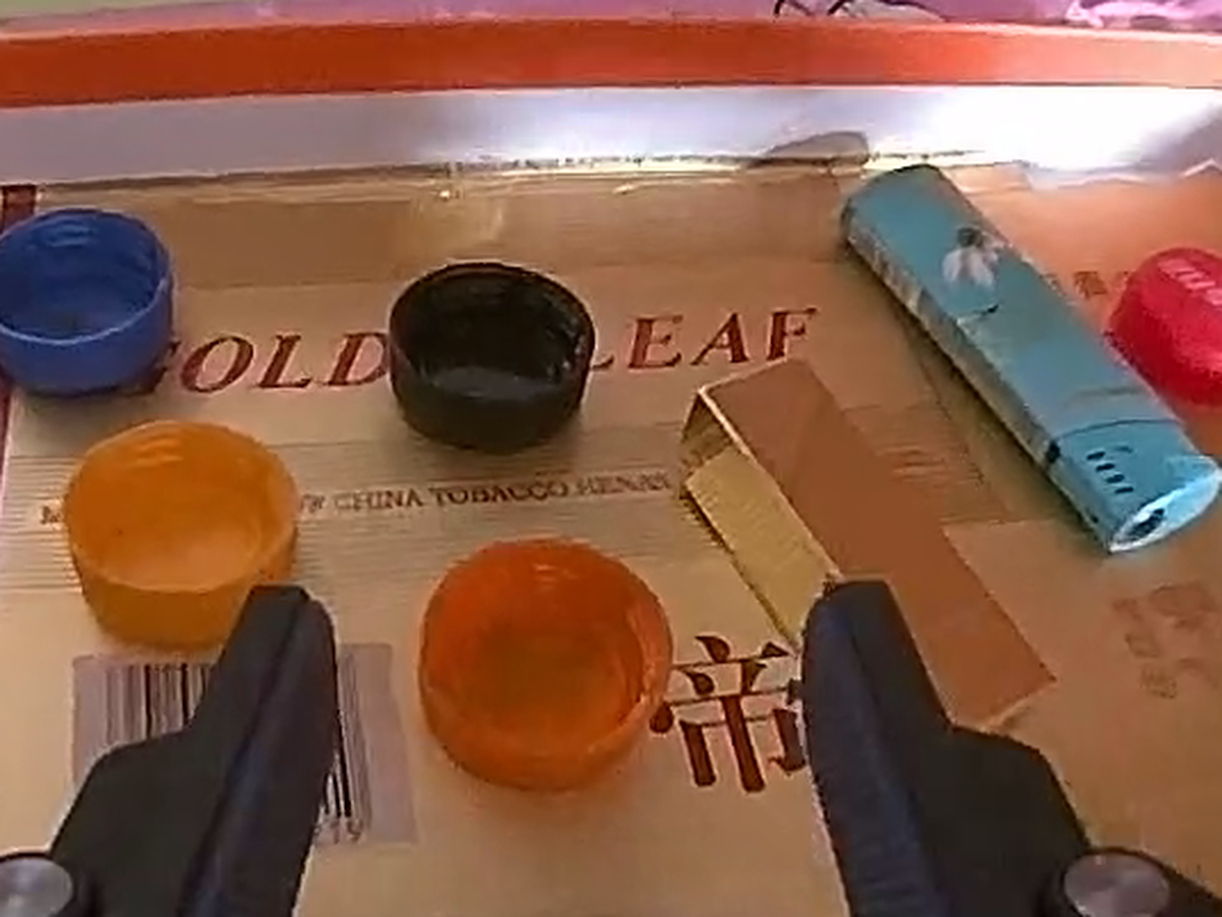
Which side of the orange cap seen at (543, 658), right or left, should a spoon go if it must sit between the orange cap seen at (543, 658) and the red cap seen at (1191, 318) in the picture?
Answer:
right
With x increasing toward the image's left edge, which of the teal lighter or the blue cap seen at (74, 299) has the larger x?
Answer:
the blue cap
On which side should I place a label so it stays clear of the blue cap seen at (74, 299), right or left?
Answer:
right
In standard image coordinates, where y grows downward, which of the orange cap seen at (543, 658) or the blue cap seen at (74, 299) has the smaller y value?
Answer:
the blue cap
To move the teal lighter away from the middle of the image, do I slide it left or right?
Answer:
right
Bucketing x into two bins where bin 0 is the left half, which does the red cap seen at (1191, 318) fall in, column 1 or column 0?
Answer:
column 1
